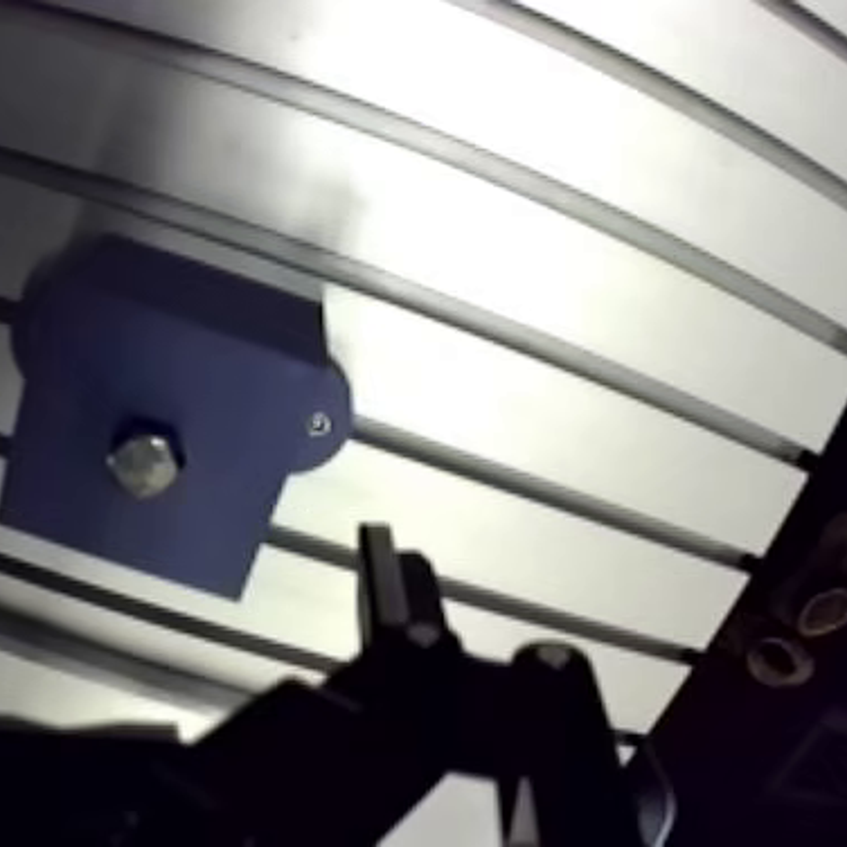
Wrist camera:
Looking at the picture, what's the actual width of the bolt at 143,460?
approx. 1.7 cm
